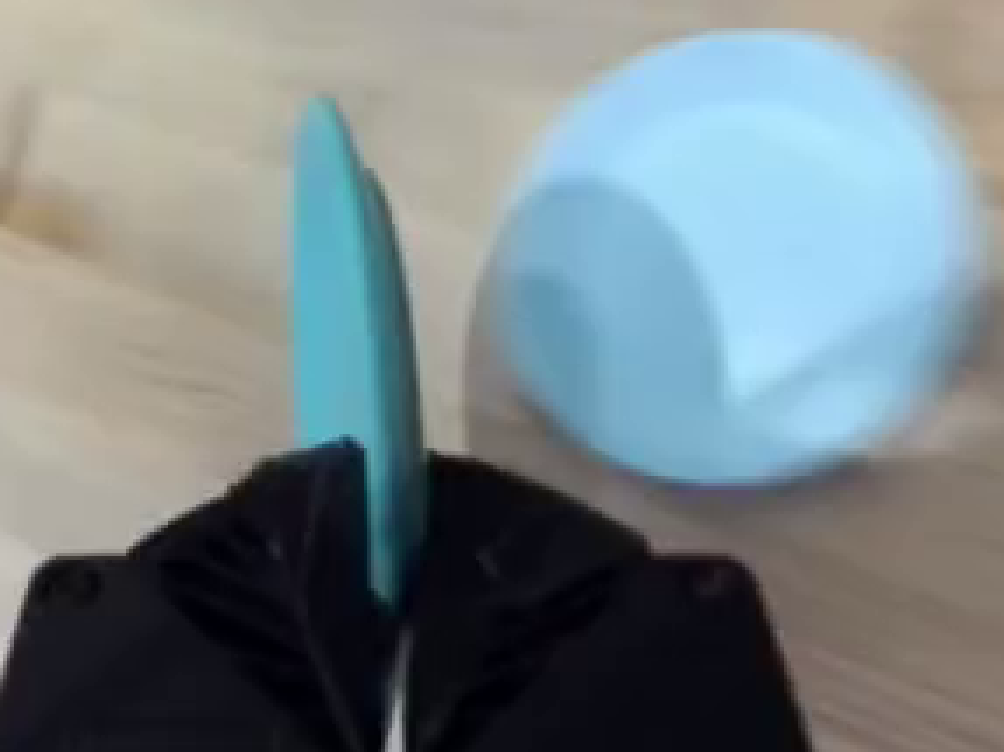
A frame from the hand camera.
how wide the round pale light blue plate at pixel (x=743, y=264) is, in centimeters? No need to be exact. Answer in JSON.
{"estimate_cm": 12}
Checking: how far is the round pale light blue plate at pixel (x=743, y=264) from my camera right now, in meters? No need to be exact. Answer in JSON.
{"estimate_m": 0.32}
